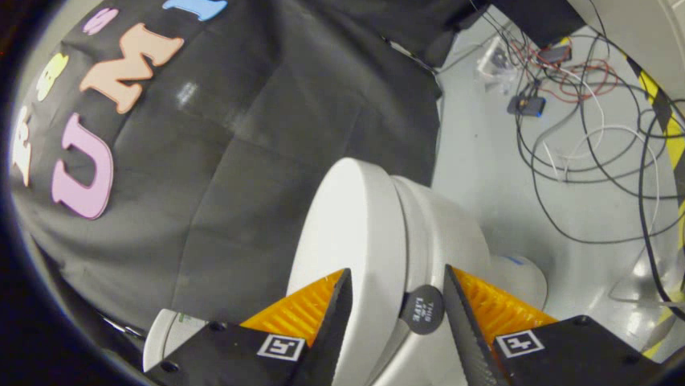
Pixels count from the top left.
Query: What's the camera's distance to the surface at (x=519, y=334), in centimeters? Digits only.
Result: 6.2
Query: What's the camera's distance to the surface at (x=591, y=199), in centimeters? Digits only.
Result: 30.6
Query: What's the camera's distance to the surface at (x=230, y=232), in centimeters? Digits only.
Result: 68.0
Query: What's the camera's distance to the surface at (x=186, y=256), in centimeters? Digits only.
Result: 62.1
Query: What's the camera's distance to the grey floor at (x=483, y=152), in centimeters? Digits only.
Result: 64.5
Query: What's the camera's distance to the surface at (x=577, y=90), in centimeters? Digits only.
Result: 35.6
